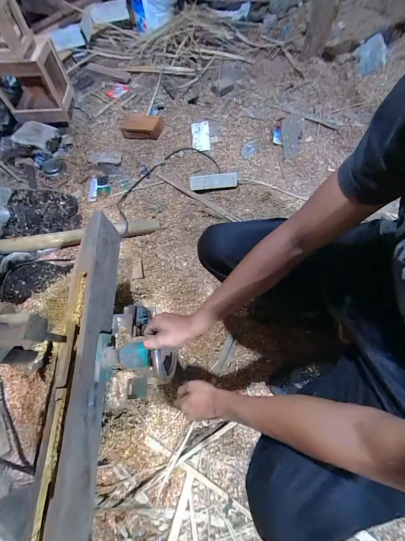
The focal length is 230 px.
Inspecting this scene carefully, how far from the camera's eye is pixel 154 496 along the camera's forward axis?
0.59m

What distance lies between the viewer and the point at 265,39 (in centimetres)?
141.2

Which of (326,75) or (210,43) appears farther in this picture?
(210,43)

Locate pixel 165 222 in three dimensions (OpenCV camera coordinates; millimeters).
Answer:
(-153, -203, 952)

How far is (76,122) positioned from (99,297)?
1.23 meters

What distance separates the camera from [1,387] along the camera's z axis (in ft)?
2.33

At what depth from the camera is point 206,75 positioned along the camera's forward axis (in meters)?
1.29

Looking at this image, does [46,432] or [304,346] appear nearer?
[46,432]

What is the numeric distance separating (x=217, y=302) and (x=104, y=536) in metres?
0.68

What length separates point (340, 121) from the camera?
1.08 m

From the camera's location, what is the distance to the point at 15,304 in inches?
31.23

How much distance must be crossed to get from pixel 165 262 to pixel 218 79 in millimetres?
1110

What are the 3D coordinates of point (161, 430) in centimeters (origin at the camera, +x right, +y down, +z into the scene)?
(-11.2, 44.3, 64.0)

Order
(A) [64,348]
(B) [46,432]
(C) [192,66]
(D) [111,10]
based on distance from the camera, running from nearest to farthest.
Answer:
1. (B) [46,432]
2. (A) [64,348]
3. (C) [192,66]
4. (D) [111,10]

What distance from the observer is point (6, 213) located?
837mm

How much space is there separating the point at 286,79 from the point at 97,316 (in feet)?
4.78

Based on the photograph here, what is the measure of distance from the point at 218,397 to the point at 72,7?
2273mm

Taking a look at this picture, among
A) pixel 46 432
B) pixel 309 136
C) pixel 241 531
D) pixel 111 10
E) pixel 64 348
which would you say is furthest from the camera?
pixel 111 10

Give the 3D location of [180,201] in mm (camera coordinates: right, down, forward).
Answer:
(-96, -306, 992)

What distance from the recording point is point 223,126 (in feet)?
3.74

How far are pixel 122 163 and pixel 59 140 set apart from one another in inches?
17.65

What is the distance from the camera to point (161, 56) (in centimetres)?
134.9

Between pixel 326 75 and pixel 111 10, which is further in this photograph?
pixel 111 10
